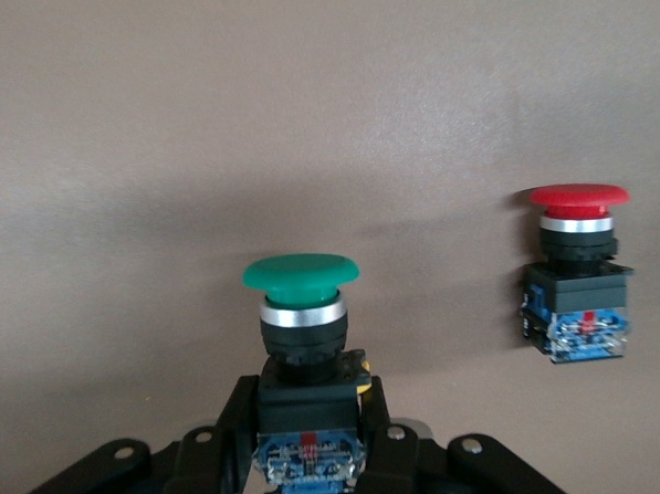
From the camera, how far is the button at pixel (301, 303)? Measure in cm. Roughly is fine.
approx. 14 centimetres
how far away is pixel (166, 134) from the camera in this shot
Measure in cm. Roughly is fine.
approx. 20 centimetres
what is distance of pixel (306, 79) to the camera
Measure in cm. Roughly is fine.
approx. 20 centimetres
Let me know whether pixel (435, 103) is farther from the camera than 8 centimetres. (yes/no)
yes
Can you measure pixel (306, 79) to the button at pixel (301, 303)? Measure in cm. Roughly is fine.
approx. 11 centimetres
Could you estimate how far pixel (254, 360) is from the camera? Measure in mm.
approx. 221 millimetres
